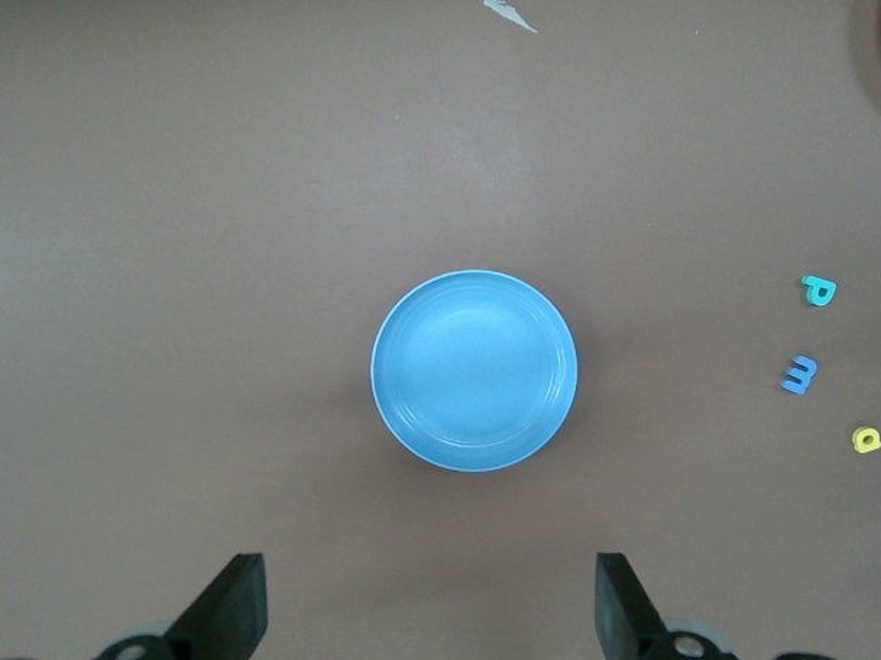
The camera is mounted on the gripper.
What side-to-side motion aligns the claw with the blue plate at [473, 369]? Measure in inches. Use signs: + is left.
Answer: -0.6
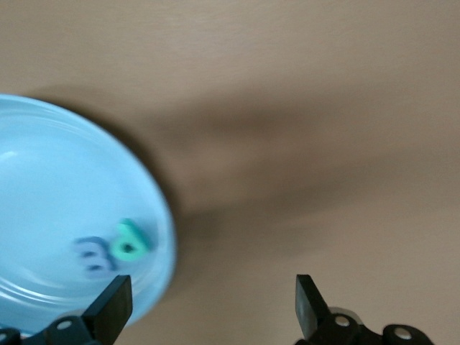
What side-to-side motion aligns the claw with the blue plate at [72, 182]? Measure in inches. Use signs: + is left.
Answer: 4.2
